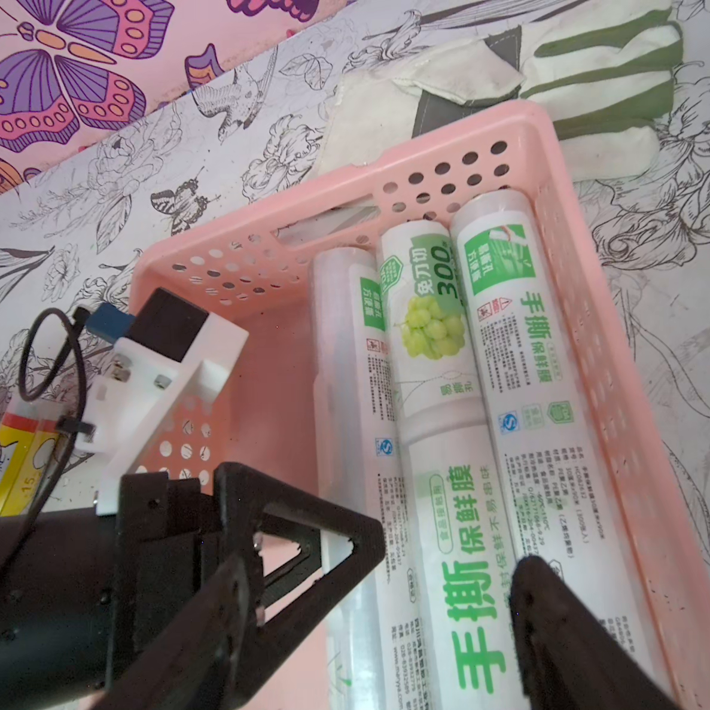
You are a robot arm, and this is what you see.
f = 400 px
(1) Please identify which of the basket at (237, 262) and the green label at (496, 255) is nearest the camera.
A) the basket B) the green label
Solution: B
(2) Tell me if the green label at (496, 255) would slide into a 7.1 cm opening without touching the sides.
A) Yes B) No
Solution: A
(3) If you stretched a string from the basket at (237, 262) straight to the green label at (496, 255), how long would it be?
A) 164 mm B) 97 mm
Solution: A
